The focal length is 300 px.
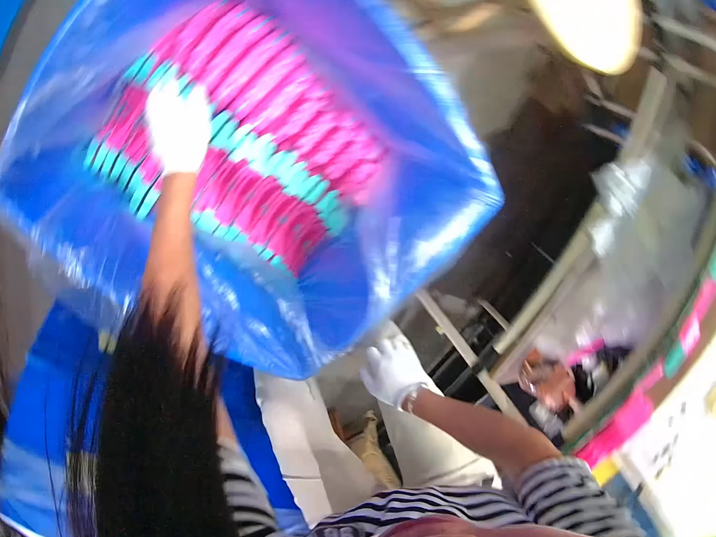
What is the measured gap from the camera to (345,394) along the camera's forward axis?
1367 mm

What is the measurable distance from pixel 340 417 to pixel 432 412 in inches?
44.22

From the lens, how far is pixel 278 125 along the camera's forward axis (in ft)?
1.736

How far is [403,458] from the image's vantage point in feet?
1.589

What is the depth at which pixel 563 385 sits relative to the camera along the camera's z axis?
55.0cm

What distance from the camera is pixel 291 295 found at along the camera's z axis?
0.589m

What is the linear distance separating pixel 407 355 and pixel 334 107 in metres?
0.510

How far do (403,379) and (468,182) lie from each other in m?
0.362

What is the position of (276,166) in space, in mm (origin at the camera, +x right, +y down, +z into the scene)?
(-168, -211, 584)

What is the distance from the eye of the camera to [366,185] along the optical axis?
2.098ft

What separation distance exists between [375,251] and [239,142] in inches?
13.36

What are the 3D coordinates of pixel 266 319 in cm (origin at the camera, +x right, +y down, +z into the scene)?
(-17.8, 9.9, 56.6)

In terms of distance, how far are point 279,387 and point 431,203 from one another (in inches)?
17.29

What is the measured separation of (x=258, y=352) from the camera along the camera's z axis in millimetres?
523

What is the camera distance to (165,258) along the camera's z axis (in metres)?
0.261

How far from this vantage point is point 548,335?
1.782 feet

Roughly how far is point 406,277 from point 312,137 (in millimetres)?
339

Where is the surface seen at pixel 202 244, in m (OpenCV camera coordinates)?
(-0.334, -0.050, 0.584)
